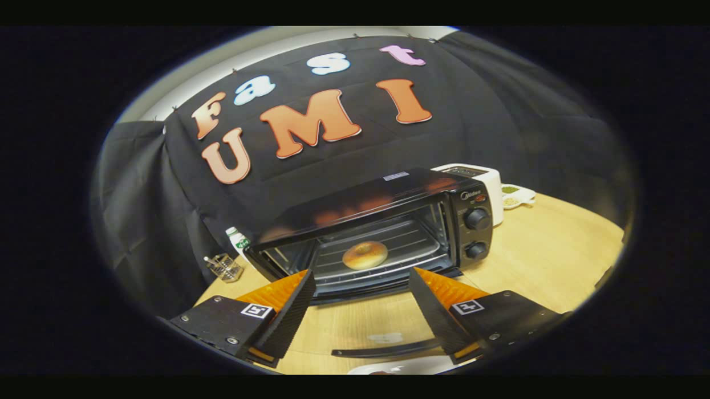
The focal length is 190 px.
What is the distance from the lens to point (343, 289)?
0.263m

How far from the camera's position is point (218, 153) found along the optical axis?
0.809m

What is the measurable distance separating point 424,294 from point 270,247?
0.192 metres

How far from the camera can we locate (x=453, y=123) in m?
0.728

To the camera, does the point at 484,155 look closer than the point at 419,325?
No

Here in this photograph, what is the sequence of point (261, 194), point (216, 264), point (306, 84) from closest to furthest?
point (216, 264), point (306, 84), point (261, 194)

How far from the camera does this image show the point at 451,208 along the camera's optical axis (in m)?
0.193

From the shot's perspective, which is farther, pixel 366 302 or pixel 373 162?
pixel 373 162

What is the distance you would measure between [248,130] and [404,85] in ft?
2.603

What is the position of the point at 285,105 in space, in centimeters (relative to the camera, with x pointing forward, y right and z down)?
(74.0, -33.3, -51.7)

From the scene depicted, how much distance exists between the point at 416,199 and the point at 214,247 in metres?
1.330

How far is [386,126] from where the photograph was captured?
0.765 meters

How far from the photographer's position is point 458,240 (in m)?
0.205

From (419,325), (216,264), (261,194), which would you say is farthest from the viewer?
(261,194)

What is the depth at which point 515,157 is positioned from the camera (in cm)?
71.1

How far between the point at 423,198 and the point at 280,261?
0.831ft

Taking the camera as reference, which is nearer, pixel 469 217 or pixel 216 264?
pixel 469 217

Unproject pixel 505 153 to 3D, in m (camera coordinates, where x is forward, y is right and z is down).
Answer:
(0.716, 0.789, -0.294)

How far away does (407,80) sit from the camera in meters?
0.677

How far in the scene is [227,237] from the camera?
3.215ft

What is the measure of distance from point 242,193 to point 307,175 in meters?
0.406

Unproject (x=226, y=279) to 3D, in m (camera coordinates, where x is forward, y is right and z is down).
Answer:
(0.475, -0.454, 0.309)

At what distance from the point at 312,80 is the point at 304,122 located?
0.848 ft
